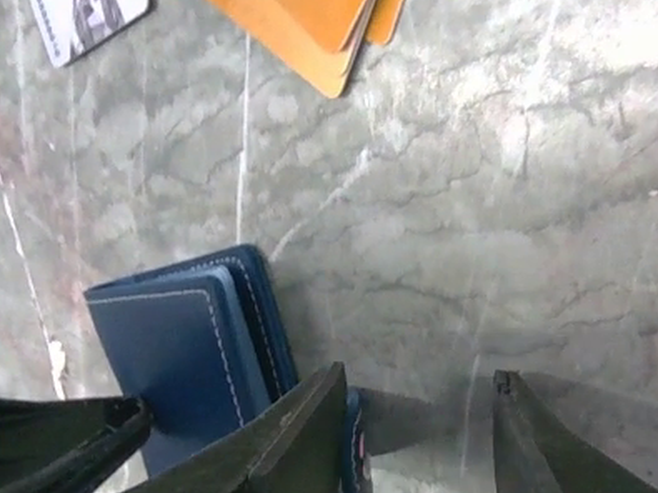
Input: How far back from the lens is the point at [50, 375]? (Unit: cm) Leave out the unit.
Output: 30.0
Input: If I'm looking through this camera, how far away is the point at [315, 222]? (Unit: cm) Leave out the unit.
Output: 17.5
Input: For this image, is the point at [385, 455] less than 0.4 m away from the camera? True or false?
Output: True
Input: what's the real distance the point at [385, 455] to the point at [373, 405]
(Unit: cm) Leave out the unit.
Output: 1.4
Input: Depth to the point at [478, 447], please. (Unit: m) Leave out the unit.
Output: 0.157
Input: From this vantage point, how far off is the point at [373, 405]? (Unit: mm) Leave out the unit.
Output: 177
